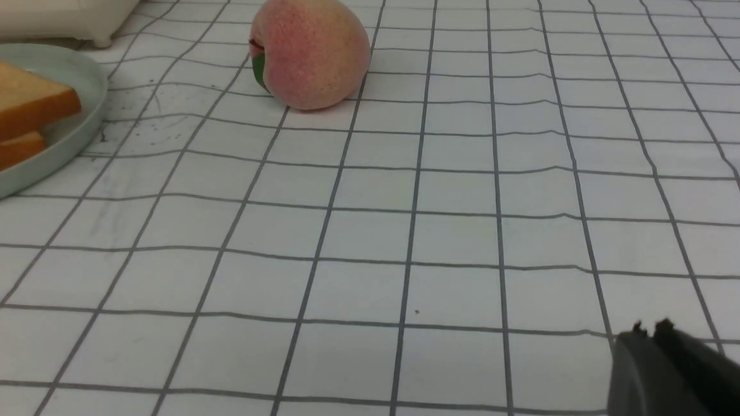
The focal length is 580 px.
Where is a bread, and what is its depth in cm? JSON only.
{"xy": [38, 100], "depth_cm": 34.6}
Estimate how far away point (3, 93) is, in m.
0.349
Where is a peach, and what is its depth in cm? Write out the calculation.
Pixel: (309, 34)
Endpoints: (250, 51), (370, 51)
Apparent span = 370 − 250 = 120 px
True span ≈ 8.0 cm
Depth = focal length × true span ÷ apparent span = 580 × 8.0 ÷ 120 = 38.7 cm
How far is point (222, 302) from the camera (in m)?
0.280
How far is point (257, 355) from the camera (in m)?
0.258
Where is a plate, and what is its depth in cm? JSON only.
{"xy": [58, 63], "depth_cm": 43.2}
